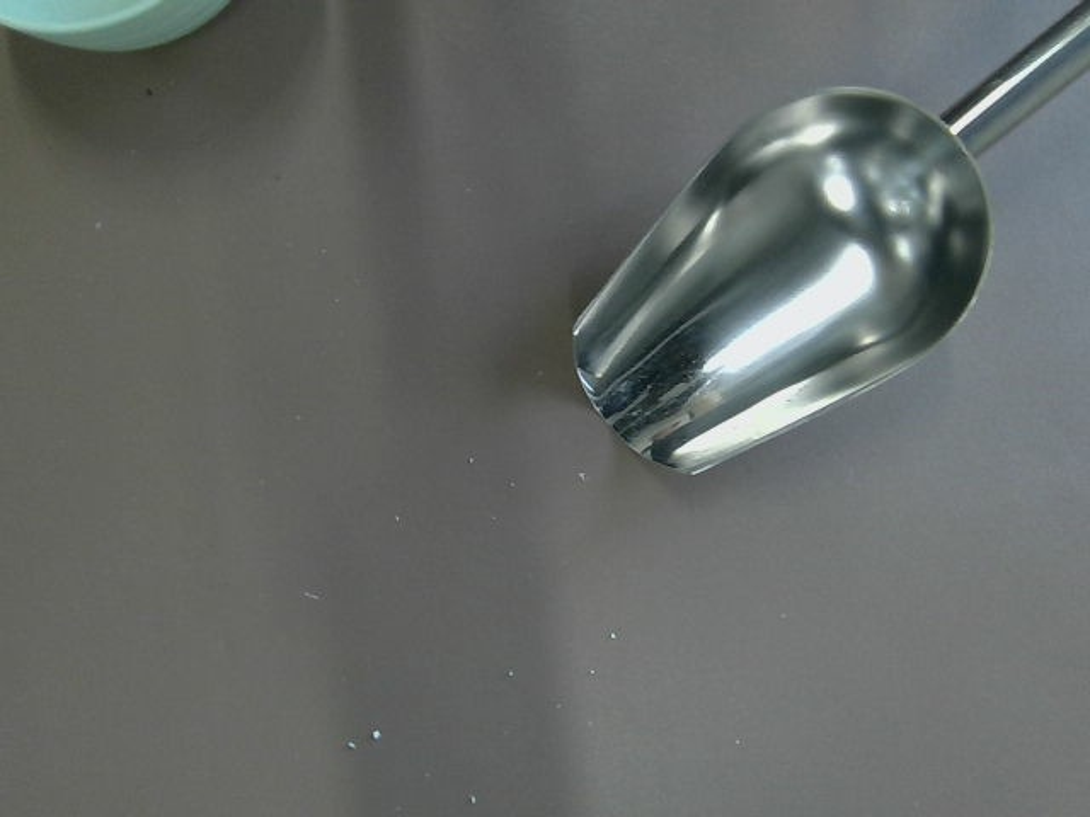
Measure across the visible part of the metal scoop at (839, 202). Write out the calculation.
Real span ≈ 9.6 cm
Edge pixels: (790, 105), (917, 355)
Apparent span = √((917 - 790)² + (355 - 105)²) = 280 px
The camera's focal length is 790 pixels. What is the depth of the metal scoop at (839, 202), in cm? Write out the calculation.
Depth = focal length × real span / apparent span = 790 × 9.6 / 280 = 27.1 cm
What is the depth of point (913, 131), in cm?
25.9
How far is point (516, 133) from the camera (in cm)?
30.8
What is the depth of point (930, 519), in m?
0.294
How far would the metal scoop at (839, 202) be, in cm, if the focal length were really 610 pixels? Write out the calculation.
Depth = focal length × real span / apparent span = 610 × 9.6 / 280 = 20.9 cm
